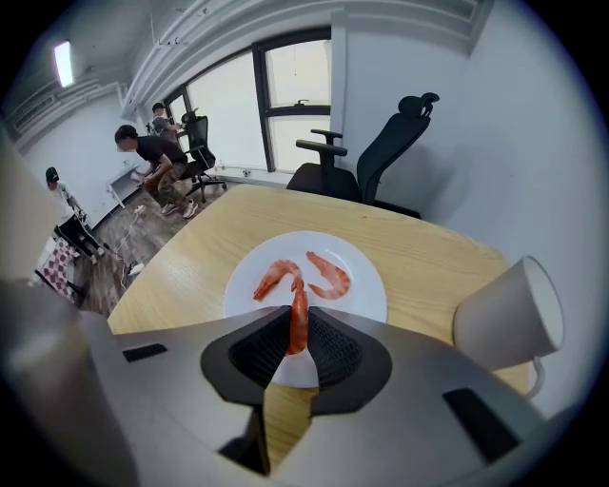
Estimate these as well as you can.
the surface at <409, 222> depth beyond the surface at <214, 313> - 7.9 centimetres
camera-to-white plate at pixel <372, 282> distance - 13.4 centimetres
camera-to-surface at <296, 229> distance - 19.9 centimetres
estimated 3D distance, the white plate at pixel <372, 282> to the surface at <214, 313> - 16.5 centimetres
